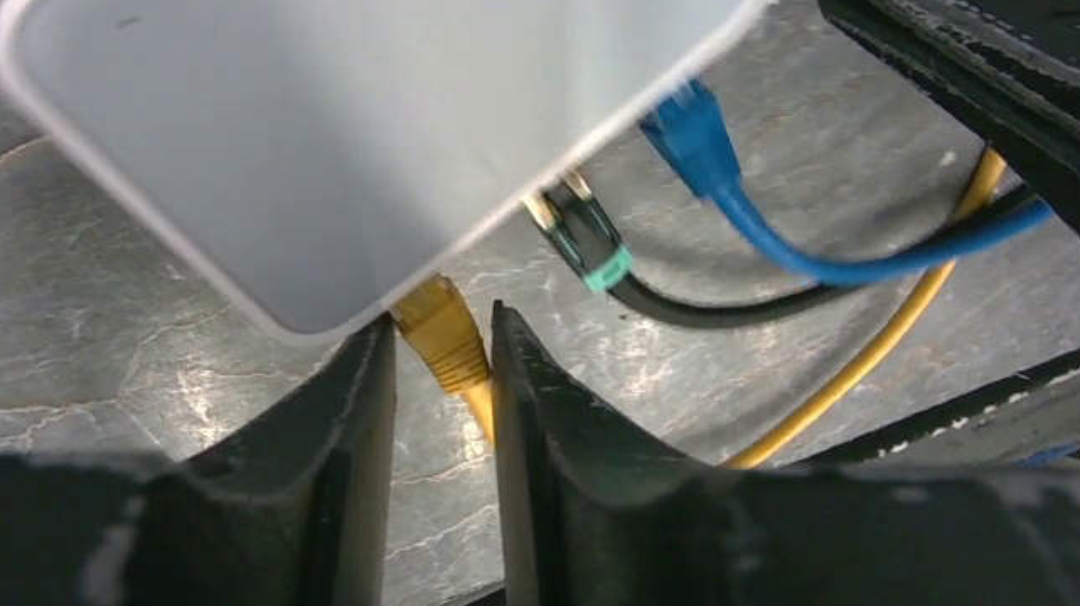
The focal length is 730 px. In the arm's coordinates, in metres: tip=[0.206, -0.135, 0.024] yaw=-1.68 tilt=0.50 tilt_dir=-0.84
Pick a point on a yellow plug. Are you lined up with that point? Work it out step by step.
Yellow plug: at (435, 320)
Spot straight below the gripper: (445, 320)
Error right in the picture ≈ -0.005 m
Error up in the picture ≈ 0.008 m
Picture right, in the arm's axes = (cos(yaw), sin(yaw)) = (cos(-1.68), sin(-1.68)) = (-0.109, -0.994)
Picture up, in the arm's axes = (-sin(yaw), cos(yaw)) = (0.994, -0.109)
Move = error right × picture right + error up × picture up = -0.005 × (-0.109, -0.994) + 0.008 × (0.994, -0.109) = (0.008, 0.004) m
New position = tip + move = (0.206, -0.135) + (0.008, 0.004) = (0.214, -0.131) m
Length of the move = √(0.008² + 0.004²) = 0.009 m
Lined up (within 0.02 m)? 0.009 < 0.02, so yes
